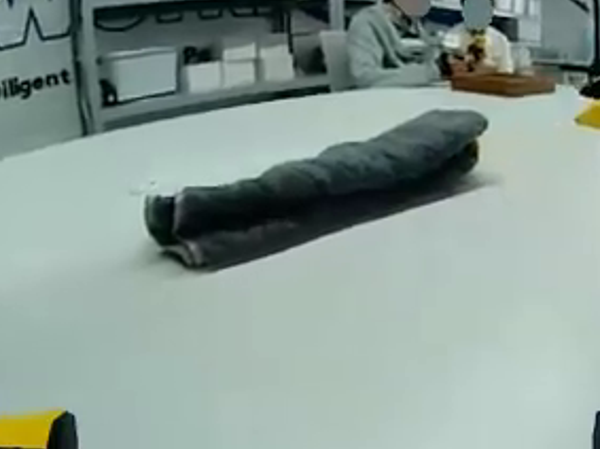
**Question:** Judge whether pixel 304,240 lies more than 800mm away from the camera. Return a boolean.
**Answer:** False

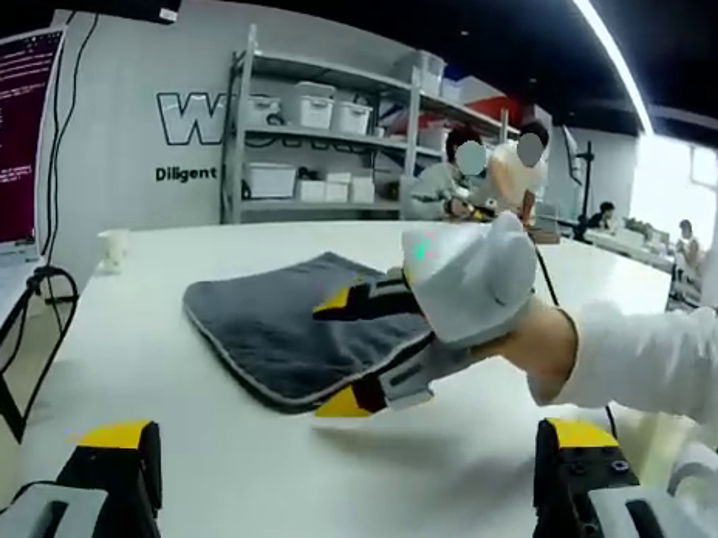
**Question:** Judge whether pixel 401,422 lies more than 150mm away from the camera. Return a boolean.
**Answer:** True

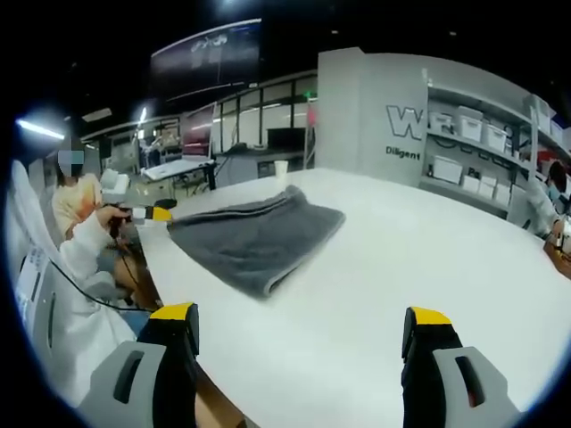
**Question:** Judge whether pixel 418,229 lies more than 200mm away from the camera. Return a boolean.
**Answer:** True

